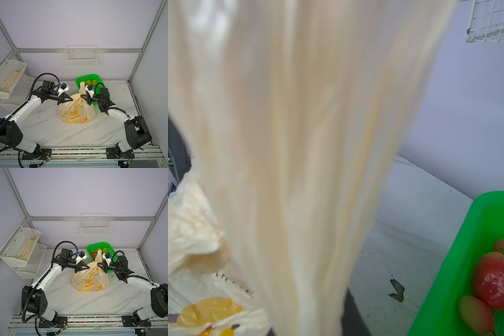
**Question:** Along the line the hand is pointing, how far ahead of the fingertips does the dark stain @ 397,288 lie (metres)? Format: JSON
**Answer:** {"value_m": 0.124}

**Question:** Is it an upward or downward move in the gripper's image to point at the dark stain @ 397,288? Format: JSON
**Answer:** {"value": "down"}

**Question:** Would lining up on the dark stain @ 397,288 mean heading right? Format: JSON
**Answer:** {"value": true}

